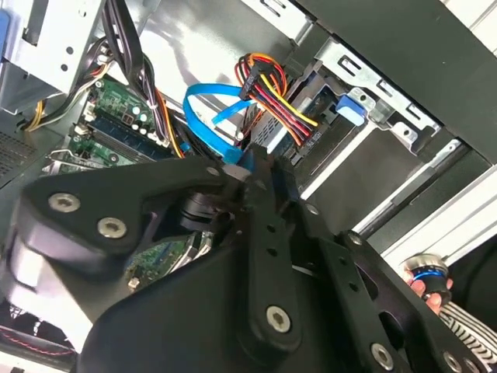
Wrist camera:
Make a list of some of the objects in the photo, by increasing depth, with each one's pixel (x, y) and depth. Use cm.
- blue plastic latch: [346, 107], 16.9 cm
- multicolored power cable: [267, 78], 17.9 cm
- green circuit board: [109, 96], 31.7 cm

